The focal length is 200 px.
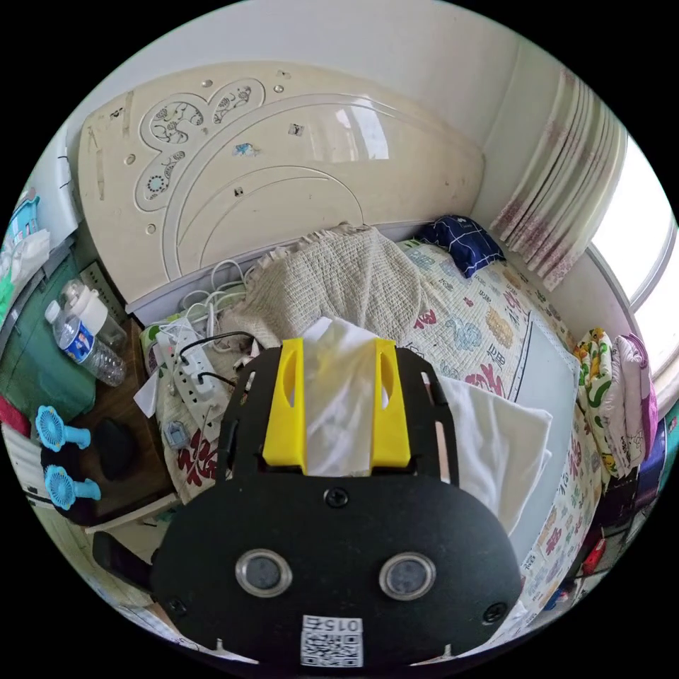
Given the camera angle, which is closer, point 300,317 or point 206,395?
point 206,395

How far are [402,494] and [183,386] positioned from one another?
47.3cm

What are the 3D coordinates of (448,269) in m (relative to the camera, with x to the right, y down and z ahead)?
(0.547, -0.369, 0.855)

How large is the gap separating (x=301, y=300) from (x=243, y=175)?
1.272 ft

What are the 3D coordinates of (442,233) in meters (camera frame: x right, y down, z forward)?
(0.608, -0.644, 0.952)

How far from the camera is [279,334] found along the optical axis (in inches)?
16.91

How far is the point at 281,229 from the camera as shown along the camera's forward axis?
1.860 ft

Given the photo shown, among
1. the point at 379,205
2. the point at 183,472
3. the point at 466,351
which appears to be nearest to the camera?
the point at 183,472

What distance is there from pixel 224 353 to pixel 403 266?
55.7 cm

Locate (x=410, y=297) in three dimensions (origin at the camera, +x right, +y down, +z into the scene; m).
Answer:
(0.202, -0.131, 0.518)

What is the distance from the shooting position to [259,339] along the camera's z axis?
399 millimetres

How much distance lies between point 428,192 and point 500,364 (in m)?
0.93

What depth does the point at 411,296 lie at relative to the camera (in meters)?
0.52

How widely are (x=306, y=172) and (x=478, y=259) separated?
1.00 metres

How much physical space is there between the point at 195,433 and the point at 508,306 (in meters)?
1.33

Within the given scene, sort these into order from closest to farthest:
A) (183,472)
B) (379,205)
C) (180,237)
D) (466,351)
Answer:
(183,472)
(180,237)
(466,351)
(379,205)

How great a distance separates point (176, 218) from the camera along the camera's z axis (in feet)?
1.10

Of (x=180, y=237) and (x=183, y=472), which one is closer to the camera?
(x=183, y=472)

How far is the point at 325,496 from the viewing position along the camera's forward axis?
0.04 metres

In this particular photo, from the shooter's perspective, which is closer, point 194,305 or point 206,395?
point 206,395

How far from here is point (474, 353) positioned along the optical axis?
54.1 cm

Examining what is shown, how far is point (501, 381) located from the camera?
1.624 ft

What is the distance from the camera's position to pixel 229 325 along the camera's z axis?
45.4cm
